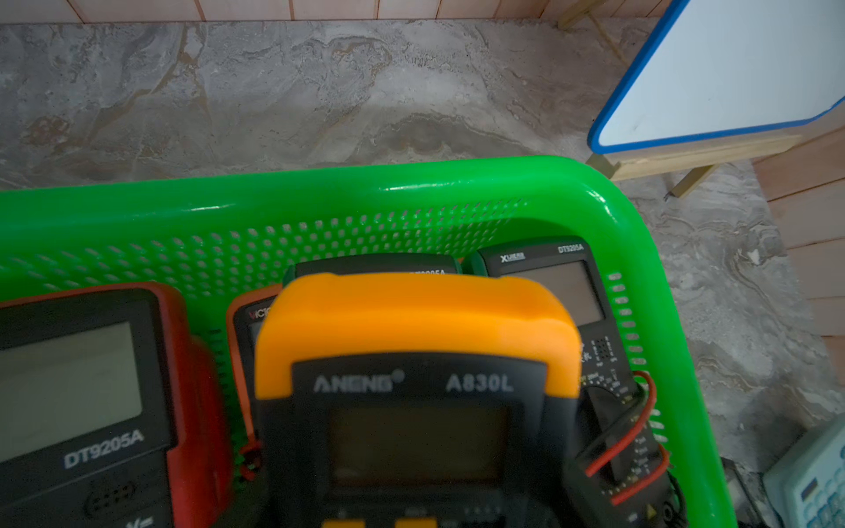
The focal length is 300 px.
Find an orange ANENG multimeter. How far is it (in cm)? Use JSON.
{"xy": [412, 320], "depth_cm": 5.5}
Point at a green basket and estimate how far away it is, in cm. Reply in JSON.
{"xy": [320, 191], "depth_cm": 12.7}
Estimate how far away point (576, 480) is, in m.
0.067
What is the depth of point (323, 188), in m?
0.127
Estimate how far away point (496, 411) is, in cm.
6.0
